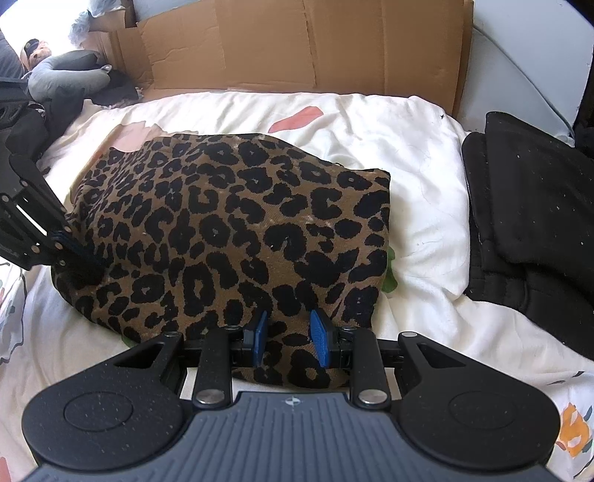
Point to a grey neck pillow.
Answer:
(67, 74)

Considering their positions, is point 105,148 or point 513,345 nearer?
point 513,345

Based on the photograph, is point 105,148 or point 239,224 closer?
point 239,224

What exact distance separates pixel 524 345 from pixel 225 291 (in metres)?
0.197

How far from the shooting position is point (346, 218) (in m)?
0.184

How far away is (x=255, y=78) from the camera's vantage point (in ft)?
1.494

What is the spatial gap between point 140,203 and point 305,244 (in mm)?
141

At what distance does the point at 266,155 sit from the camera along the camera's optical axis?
217 mm

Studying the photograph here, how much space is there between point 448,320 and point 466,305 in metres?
0.031

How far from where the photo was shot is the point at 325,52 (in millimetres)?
345

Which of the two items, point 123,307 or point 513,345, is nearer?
point 513,345

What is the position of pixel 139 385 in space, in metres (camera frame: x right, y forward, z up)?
(-0.038, 0.053, -0.032)

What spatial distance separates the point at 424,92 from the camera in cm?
31.4

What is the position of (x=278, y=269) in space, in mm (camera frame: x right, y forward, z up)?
(-10, 163, -10)

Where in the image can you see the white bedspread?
[419, 192]

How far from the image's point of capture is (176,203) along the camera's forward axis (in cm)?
18.9

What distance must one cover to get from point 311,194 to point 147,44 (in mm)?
717

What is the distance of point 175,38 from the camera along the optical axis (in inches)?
17.78

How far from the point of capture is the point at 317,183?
0.658 feet
